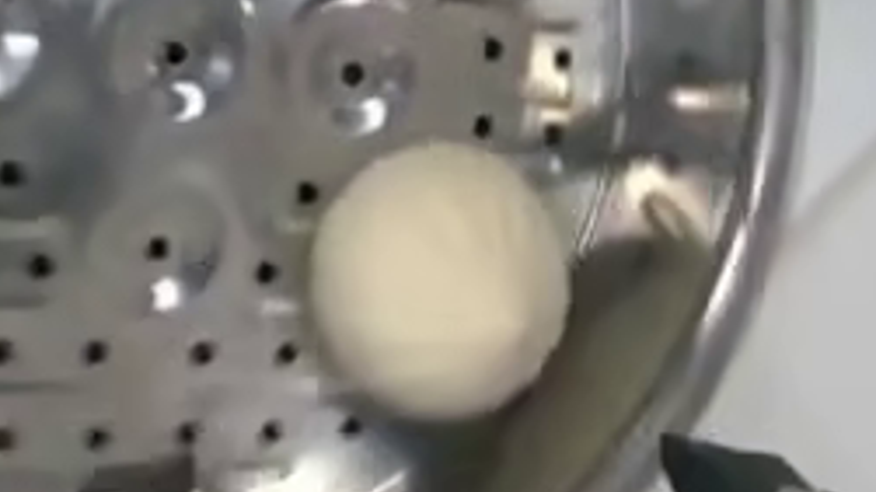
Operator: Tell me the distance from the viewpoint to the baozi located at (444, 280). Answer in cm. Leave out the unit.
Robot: 29.4
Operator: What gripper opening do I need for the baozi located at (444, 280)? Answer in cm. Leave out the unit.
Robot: 6.9
